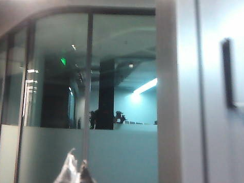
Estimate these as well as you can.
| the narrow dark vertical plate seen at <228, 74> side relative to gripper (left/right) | Right. |
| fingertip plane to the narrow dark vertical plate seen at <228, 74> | 18.0 centimeters. |
